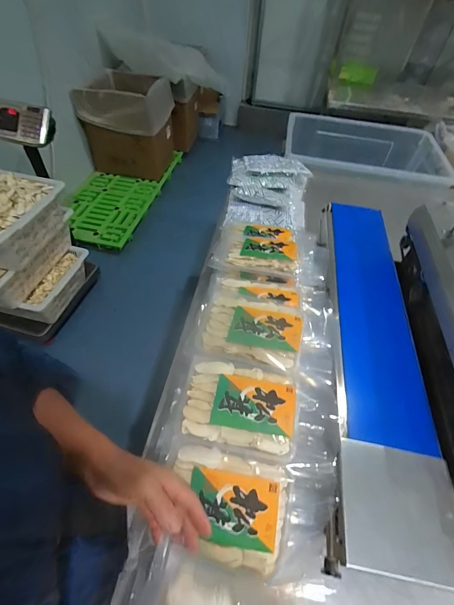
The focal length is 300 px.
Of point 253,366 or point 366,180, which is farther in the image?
point 366,180

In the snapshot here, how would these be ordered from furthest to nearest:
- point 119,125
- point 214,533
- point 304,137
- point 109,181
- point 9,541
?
point 109,181 > point 119,125 > point 304,137 > point 214,533 > point 9,541

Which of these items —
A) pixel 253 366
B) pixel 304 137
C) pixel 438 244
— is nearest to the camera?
pixel 253 366

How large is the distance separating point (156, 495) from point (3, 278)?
114.0cm

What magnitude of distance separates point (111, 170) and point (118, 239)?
761 millimetres

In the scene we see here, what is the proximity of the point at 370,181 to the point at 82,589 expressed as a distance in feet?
4.700

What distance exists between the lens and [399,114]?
2201 mm

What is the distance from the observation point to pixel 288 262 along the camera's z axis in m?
0.648

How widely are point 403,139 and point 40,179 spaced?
1678 millimetres

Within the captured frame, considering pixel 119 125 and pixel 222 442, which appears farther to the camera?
pixel 119 125

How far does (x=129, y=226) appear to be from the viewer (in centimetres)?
193.1

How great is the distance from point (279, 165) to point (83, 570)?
3.950 ft

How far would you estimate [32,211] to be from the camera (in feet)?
3.389

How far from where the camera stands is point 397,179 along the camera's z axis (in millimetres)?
1214

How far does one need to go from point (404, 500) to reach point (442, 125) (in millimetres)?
2514

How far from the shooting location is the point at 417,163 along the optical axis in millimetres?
1435

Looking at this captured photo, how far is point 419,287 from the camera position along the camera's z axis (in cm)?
60.7

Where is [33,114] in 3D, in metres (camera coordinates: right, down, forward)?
(-0.734, -0.715, 1.128)

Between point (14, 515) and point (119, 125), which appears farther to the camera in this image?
point (119, 125)

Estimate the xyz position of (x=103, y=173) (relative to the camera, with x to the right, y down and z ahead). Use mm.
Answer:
(-919, -955, 2206)

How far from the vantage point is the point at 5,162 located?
1.298 metres

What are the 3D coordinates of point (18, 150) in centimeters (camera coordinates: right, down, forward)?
(-87.9, -64.2, 125.1)

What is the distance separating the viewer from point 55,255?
135.8cm
